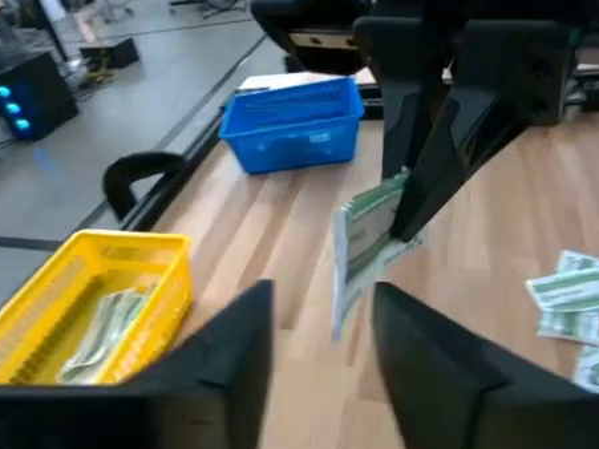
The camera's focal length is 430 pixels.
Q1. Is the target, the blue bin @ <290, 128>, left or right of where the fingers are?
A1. Left!

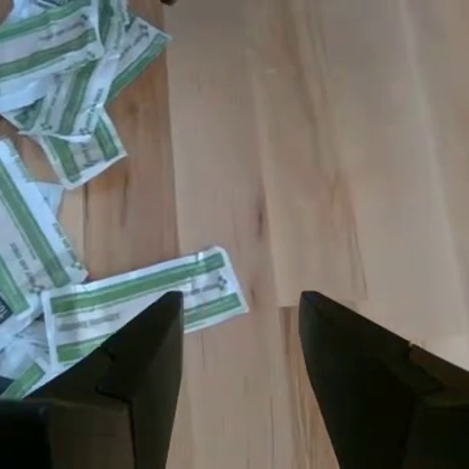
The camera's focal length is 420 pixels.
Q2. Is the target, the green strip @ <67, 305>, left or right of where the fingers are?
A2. Left!

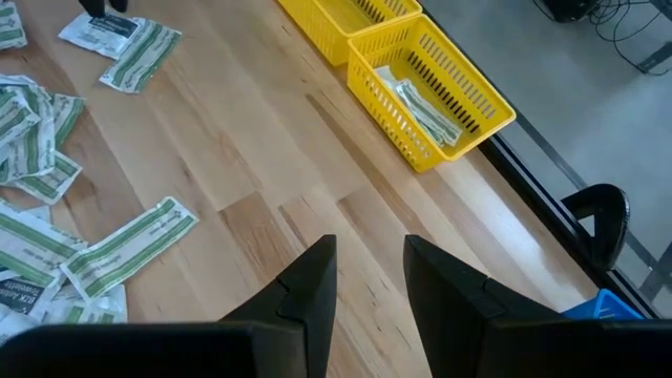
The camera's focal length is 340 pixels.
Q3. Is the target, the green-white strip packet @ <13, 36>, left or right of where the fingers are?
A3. Left!

